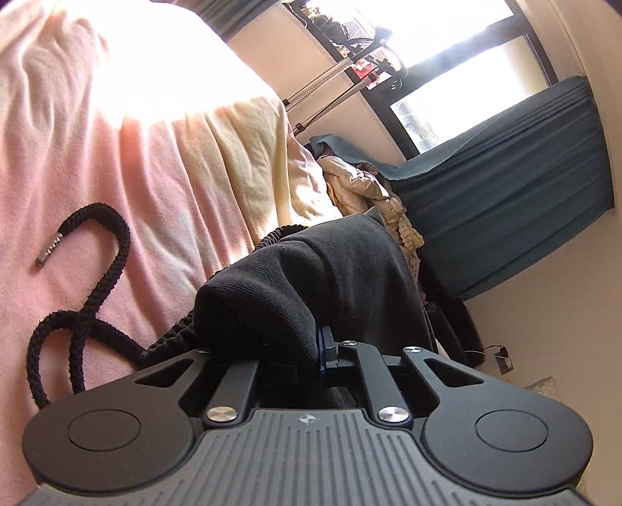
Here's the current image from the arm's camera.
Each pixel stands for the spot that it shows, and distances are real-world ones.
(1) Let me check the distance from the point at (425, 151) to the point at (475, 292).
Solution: around 1.14 m
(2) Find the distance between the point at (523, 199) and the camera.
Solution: around 1.54 m
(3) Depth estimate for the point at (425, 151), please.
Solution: around 1.67 m
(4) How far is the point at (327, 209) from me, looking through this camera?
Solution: around 0.49 m
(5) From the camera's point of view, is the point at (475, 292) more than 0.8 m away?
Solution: yep
